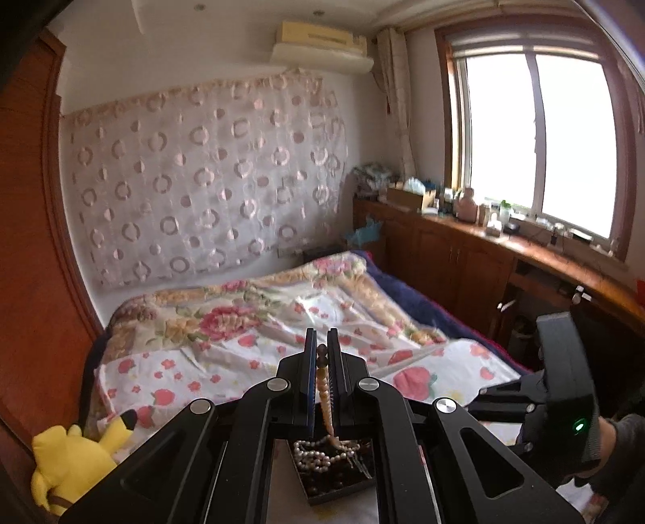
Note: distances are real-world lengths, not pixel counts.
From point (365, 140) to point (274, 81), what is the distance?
0.986 m

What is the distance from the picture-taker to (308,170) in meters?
1.901

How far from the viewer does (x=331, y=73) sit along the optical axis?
1629 mm

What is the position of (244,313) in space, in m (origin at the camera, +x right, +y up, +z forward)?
(-0.338, -0.172, 1.039)

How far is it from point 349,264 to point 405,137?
51.37 inches

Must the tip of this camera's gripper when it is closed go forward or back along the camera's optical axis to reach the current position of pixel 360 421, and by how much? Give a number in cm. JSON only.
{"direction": "back", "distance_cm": 6.6}

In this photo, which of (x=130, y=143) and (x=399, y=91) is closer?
(x=130, y=143)

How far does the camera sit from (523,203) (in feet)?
4.198

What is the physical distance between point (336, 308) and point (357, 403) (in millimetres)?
993

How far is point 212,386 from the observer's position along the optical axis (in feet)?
2.192

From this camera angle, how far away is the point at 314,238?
2169mm

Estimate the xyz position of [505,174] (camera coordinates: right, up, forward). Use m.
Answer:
(1.349, 0.735, 1.350)

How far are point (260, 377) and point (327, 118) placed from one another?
77.25 inches

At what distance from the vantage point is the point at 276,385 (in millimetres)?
75

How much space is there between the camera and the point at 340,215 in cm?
220.8

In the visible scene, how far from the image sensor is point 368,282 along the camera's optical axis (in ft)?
4.008

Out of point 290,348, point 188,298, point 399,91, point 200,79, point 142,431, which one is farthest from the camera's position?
point 399,91

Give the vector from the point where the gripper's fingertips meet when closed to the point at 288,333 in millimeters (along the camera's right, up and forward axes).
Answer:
(-124, -182, 756)

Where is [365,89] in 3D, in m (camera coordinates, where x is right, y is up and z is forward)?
(0.397, 1.719, 1.810)

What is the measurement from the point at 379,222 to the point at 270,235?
2.919 feet

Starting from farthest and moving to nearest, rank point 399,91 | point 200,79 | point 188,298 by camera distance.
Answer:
point 399,91, point 200,79, point 188,298

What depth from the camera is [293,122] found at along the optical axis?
168.5 centimetres

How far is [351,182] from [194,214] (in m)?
1.369

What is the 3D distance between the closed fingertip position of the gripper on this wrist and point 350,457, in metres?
0.219

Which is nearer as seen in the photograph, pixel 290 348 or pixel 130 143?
pixel 290 348

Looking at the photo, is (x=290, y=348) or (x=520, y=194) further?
(x=520, y=194)

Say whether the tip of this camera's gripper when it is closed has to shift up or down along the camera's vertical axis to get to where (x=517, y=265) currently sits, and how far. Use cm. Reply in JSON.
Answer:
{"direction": "up", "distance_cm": 8.2}
